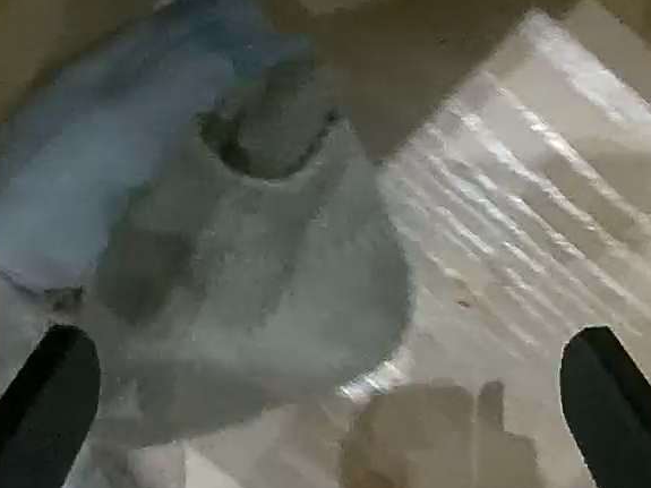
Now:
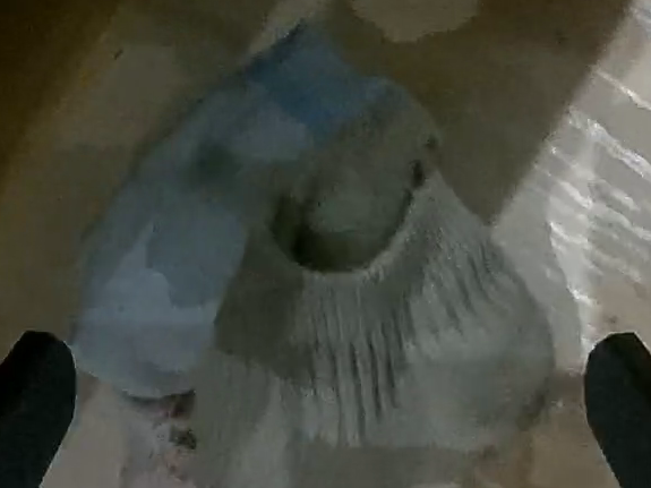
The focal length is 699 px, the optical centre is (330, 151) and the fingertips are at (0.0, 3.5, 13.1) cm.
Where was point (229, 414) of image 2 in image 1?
[119, 314]
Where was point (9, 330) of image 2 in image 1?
out of view
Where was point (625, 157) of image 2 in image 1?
[494, 147]
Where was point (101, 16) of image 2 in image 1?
out of view
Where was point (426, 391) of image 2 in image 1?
[296, 310]
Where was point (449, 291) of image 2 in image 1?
[331, 228]
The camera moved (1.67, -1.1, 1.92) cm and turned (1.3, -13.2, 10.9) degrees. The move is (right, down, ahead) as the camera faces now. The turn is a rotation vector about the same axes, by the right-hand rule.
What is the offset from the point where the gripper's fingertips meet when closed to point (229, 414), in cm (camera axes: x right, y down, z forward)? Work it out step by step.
In image 1: (119, 314)
Lens distortion: large, but it mostly cancels out here
Corrected for the turn = (119, 314) rotated by (-1.3, 13.2, -10.9) degrees = (319, 346)
Parallax in x = 319 - 229 = 90 px
Pixels from centre = 319 - 330 = -11 px
Depth = (focal length * move right - pixels from centre * move ahead) / parallax = (699 * 1.67 - (-11) * 1.92) / 90 = (1167.33 - (-21.12)) / 90 = 1188.45 / 90 = 13.2 cm
Right of the camera ≈ -2.0 cm
Down from the camera ≈ 5.3 cm
Offset = (right, down, depth) - fingertips = (-2.0, 5.3, 13.2) - (0.0, 3.5, 13.1) = (-2.0, 1.8, 0.1) cm
Between the fingers? maybe
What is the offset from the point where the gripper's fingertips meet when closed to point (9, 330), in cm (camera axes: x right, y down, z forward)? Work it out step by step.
In image 1: out of view, so can't triangulate
Estimated depth ≈ 22.7 cm
Right of the camera ≈ -11.6 cm
Down from the camera ≈ 6.4 cm
Offset = (right, down, depth) - fingertips = (-11.6, 6.4, 22.7) - (0.0, 3.5, 13.1) = (-11.6, 2.9, 9.6) cm
Between the fingers? no
